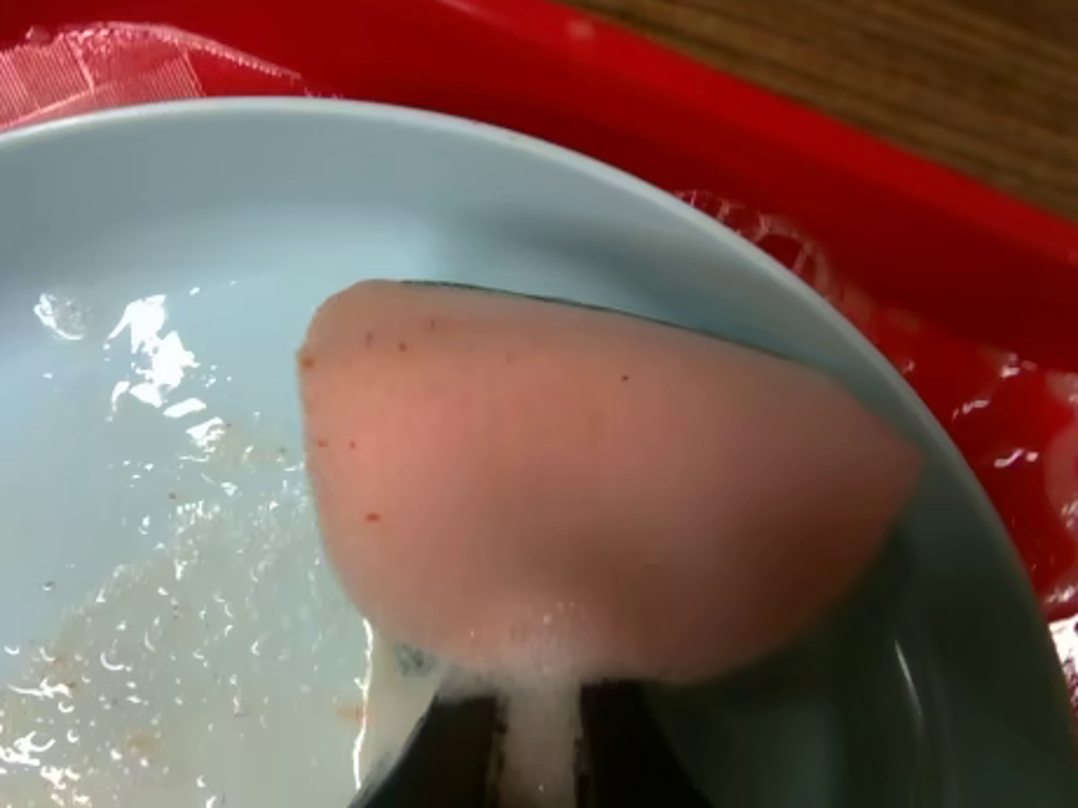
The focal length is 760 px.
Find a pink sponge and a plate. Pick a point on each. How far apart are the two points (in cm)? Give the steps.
Pink sponge: at (615, 490), depth: about 8.2 cm
Plate: at (83, 635), depth: about 10.0 cm
Offset in the image plane: about 7.2 cm
Depth offset = 10.0 - 8.2 = 1.8 cm
Total distance = sqrt(offset in the image plane^2 + depth offset^2) = sqrt(7.2^2 + 1.8^2) = 7.4 cm
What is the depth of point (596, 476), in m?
0.082
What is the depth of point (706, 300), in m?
0.094
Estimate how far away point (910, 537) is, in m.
0.098
